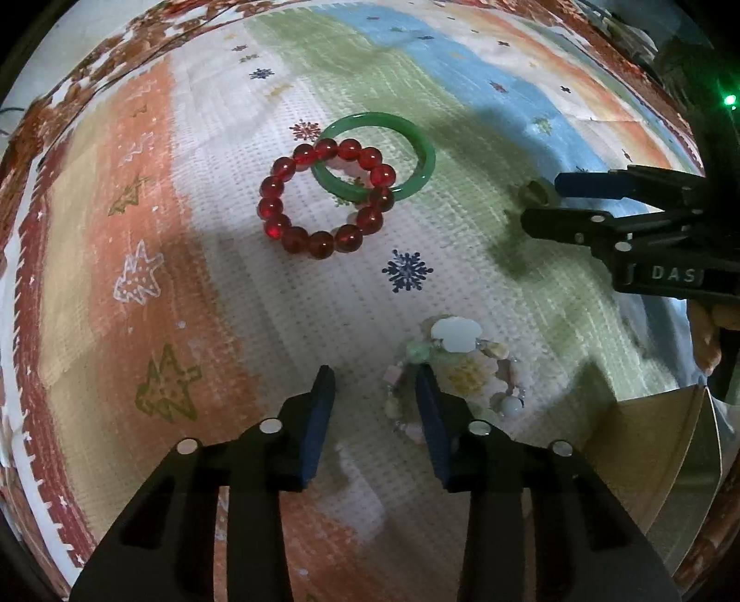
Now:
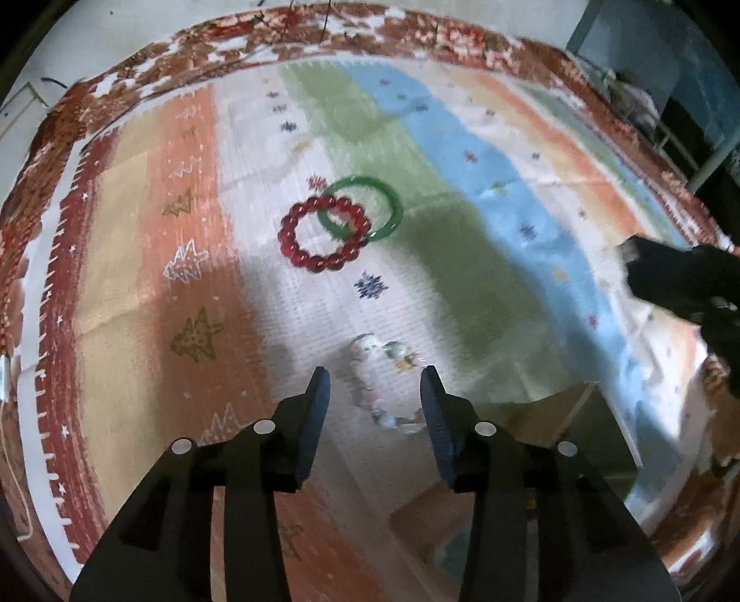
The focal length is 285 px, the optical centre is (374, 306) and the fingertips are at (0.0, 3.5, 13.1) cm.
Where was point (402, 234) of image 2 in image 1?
[438, 187]
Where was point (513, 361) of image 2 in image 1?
[599, 355]
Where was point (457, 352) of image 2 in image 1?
[536, 354]
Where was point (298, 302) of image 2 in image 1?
[301, 311]
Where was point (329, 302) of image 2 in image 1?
[347, 305]
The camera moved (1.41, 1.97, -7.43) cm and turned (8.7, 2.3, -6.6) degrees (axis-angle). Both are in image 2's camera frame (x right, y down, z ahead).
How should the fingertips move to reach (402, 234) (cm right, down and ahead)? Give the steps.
In image 1: (438, 187)
Lens distortion: too large to triangulate
Depth by eye: about 23.6 cm
Right of the camera = (x - centre x) * depth / focal length = (402 - 374) * 23.6 / 285 = 2.3 cm
Down from the camera = (y - centre y) * depth / focal length = (234 - 306) * 23.6 / 285 = -6.0 cm
Offset = (right, down, depth) - fingertips = (2.3, -6.0, 23.6) - (0.0, 3.5, 13.1) = (2.3, -9.5, 10.5) cm
Is that point where the fingertips would close? no
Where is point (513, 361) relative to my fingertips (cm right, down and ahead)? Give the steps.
In image 1: (599, 355)
Lens distortion: too large to triangulate
Depth by eye: about 20.2 cm
Right of the camera: about 10.9 cm
Down from the camera: about 4.3 cm
Offset = (right, down, depth) - fingertips = (10.9, 4.3, 20.2) - (0.0, 3.5, 13.1) = (10.9, 0.8, 7.1) cm
Is that point where the fingertips would close? no
